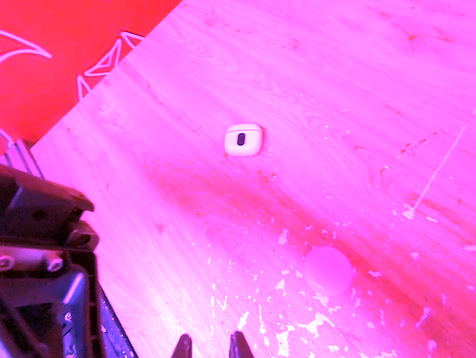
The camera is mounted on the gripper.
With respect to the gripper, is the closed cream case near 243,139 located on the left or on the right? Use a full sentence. Aligning the TCP with the closed cream case near 243,139 requires a shift to the right.
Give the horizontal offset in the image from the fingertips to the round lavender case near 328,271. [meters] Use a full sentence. The lateral shift required before the jaws line up with the round lavender case near 328,271 is 0.129 m to the right.
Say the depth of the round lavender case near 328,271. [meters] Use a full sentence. The camera is separated from the round lavender case near 328,271 by 0.269 m.
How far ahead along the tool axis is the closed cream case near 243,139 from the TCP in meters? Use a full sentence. The axial distance from the jaws to the closed cream case near 243,139 is 0.290 m.
